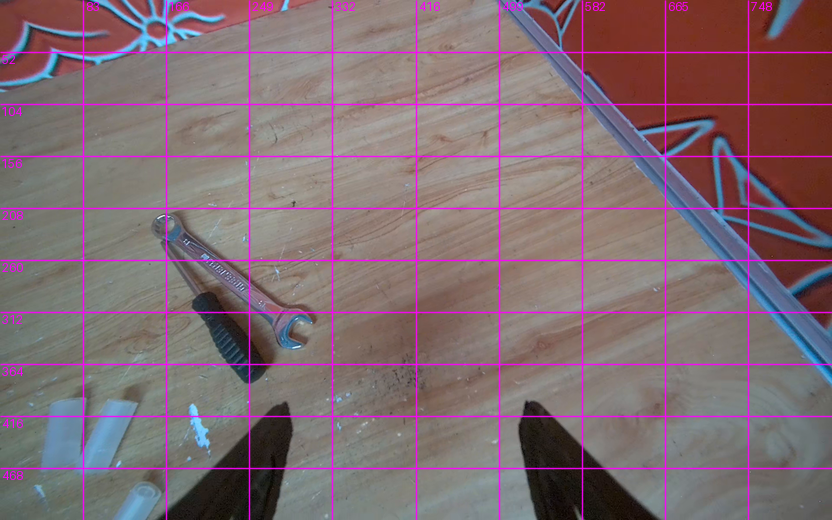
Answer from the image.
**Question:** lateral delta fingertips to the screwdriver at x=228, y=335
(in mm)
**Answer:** left by 114 mm

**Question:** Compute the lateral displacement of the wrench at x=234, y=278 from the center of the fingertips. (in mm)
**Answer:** left by 129 mm

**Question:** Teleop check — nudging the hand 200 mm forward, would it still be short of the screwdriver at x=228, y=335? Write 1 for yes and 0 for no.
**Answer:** 0

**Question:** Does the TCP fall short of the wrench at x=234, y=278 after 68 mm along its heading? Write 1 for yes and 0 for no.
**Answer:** 1

